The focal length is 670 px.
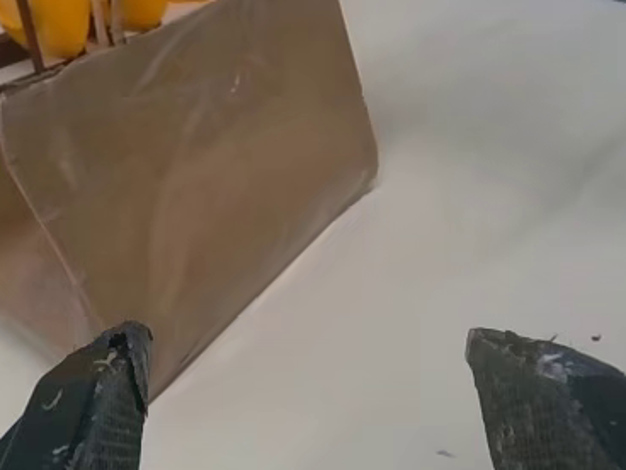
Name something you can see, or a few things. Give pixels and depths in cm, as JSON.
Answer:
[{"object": "bag", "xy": [174, 188], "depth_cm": 27.0}]

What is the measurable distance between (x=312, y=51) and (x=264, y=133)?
0.178ft

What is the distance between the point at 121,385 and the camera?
83mm

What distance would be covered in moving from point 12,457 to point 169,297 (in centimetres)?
20.4

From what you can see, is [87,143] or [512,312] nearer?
[87,143]

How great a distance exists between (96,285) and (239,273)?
7.7 centimetres

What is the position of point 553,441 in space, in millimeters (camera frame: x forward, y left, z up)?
(77, -27, -24)

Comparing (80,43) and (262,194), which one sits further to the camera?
(80,43)

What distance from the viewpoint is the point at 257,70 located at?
1.009 feet

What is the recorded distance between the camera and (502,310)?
0.31 m

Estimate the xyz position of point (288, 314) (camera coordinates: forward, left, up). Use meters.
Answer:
(0.306, 0.012, -0.037)

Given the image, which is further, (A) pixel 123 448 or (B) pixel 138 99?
(B) pixel 138 99

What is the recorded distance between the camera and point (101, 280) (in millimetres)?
241

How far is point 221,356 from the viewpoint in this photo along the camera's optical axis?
28.5 cm

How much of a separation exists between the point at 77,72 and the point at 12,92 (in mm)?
26

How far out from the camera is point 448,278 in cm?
32.7

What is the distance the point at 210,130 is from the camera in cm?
28.6

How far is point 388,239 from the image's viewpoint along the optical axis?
352 millimetres
